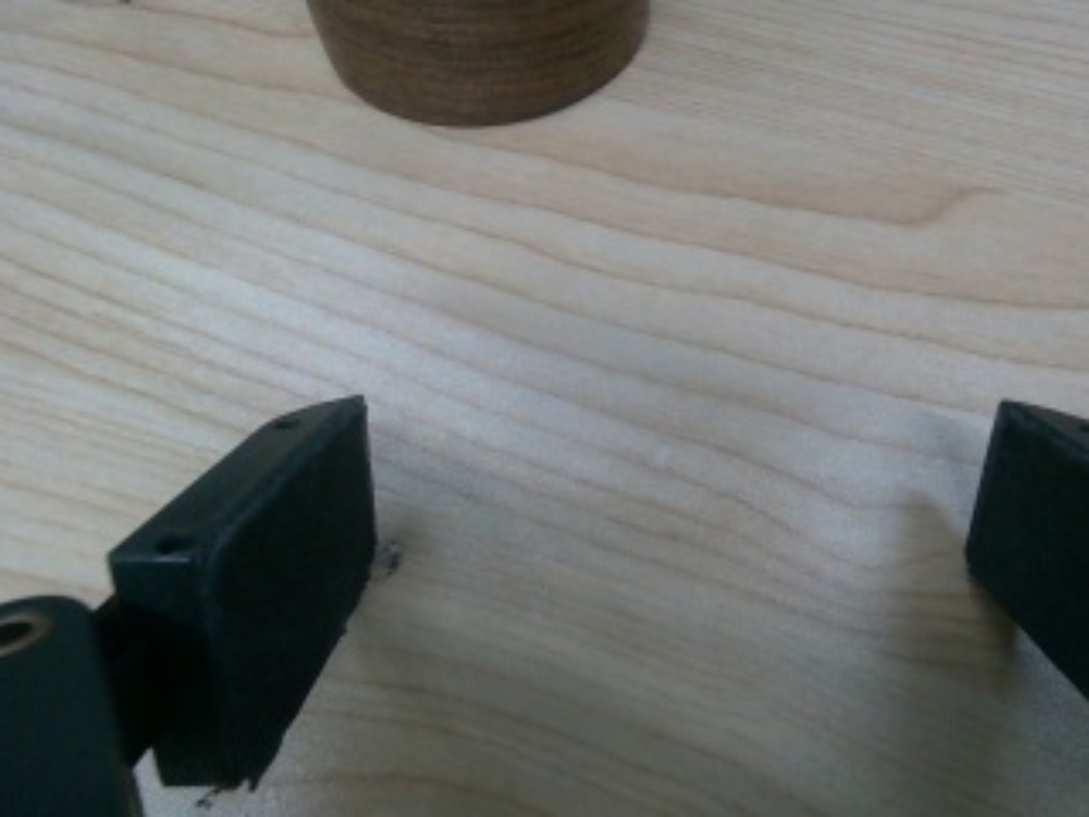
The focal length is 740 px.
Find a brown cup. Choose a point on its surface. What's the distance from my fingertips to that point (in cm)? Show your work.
Where the fingertips would meet: pixel (656, 451), depth ≈ 11.2 cm
Brown cup: pixel (450, 59), depth ≈ 12.6 cm
Forward = object depth - fingertip depth = 12.6 - 11.2 = 1.4 cm
Right of the fingertips ≈ -3.4 cm
Down from the fingertips ≈ -6.6 cm
Straight-line distance = sqrt(forward^2 + right^2 + down^2) = sqrt(1.4^2 + (-3.4)^2 + (-6.6)^2) = 7.6 cm
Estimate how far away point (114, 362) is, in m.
0.117
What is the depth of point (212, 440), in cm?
11.0
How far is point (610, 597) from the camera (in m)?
0.099
